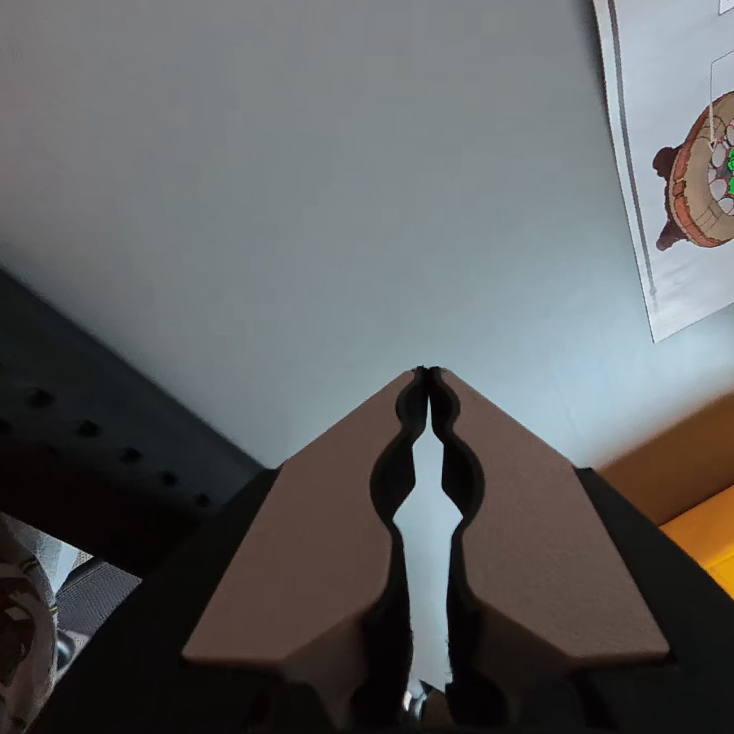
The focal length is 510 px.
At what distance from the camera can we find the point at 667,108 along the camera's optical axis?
0.691 feet

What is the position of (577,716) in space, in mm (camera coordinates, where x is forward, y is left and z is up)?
(51, -24, -40)

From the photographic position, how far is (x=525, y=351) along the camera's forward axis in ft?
0.89

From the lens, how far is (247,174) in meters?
0.21

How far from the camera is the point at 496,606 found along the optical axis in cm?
6.5

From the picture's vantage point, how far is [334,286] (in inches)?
9.40

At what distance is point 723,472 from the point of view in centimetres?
35.4

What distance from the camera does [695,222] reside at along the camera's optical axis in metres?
0.24

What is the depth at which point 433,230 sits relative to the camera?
0.23 meters

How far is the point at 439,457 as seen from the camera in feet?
1.00

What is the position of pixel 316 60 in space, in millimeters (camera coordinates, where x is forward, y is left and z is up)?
(194, 14, 105)
